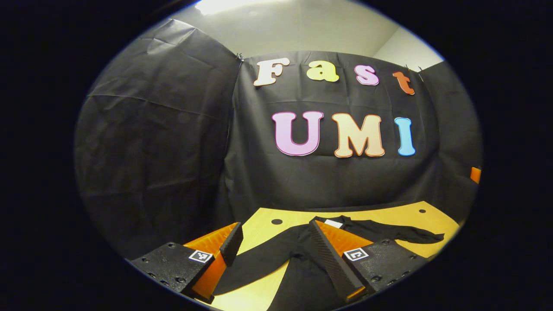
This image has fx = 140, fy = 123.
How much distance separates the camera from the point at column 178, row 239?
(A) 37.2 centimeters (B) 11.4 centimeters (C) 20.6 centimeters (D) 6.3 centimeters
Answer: (A) 37.2 centimeters
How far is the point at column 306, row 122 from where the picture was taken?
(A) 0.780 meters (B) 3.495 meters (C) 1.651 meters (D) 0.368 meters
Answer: (A) 0.780 meters
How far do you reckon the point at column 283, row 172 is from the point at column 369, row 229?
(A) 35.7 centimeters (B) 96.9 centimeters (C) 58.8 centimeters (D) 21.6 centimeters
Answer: (C) 58.8 centimeters
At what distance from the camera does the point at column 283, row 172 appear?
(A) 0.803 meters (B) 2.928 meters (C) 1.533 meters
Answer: (A) 0.803 meters
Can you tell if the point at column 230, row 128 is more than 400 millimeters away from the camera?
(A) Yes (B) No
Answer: (A) Yes
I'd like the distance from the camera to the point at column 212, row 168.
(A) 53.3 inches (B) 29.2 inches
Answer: (B) 29.2 inches
